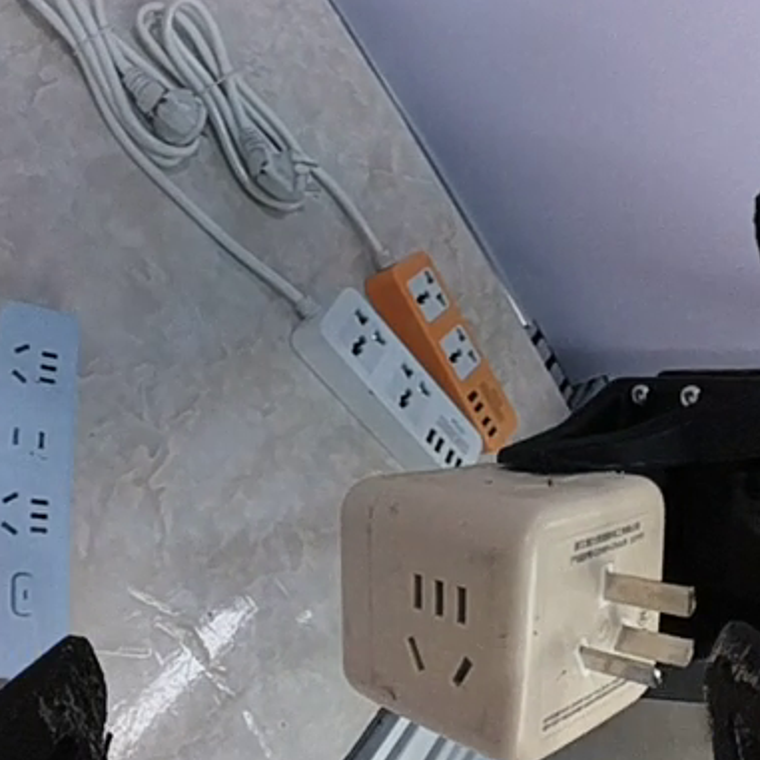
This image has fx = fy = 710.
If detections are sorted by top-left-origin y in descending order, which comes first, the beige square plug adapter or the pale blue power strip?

The beige square plug adapter

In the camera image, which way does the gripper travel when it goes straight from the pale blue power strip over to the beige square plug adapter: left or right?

Right

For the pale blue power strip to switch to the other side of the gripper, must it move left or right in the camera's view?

Right

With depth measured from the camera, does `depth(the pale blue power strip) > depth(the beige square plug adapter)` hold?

Yes

